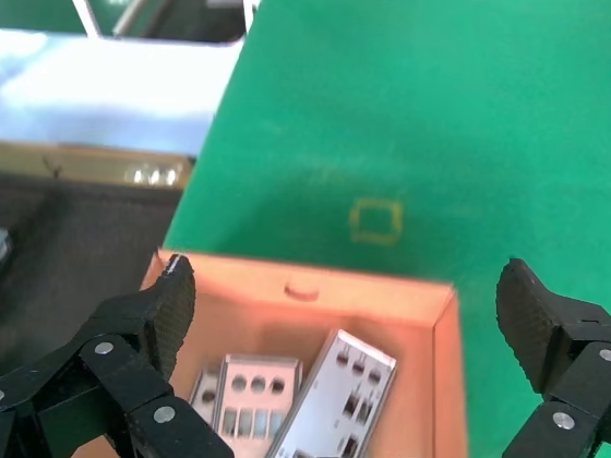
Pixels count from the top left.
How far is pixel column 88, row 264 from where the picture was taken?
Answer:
0.421 meters
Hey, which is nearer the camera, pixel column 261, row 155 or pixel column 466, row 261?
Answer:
pixel column 466, row 261
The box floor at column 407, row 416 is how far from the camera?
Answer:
0.268 meters
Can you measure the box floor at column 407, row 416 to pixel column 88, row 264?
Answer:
0.302 meters
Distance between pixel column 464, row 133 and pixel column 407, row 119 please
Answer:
0.050 meters
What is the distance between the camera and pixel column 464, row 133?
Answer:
0.406 meters
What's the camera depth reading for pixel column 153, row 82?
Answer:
0.636 meters
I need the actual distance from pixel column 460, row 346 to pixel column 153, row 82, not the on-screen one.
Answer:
0.543 meters
